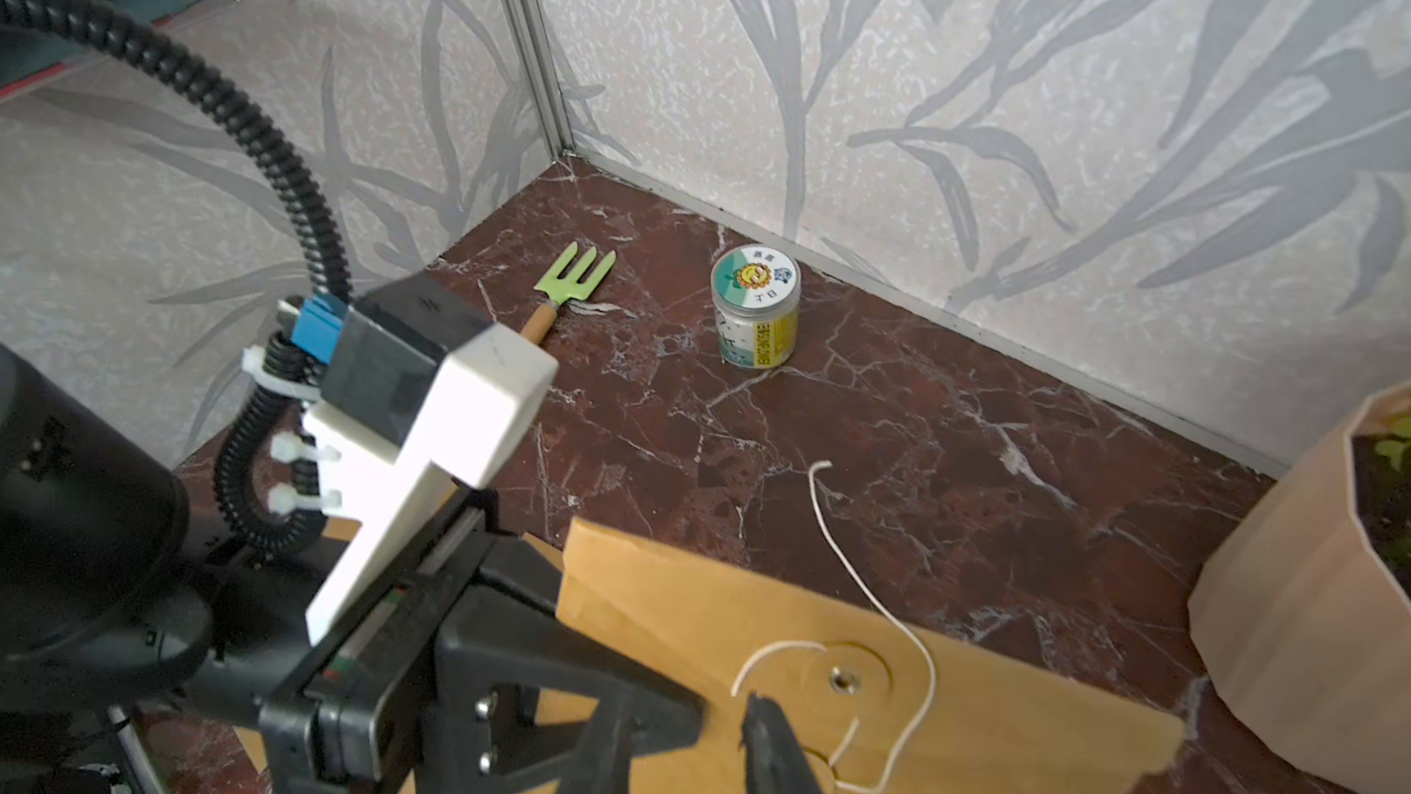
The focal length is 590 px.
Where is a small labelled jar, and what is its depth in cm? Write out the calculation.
Pixel: (757, 274)
Opposite edges: (715, 307), (798, 307)
Span in the image = 798 - 715 = 83 px
True span ≈ 7.7 cm
Distance = focal length * true span / span in the image = 590 * 7.7 / 83 = 54.7 cm
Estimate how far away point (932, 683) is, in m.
0.164
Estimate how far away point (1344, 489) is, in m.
0.296
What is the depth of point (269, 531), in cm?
18.0
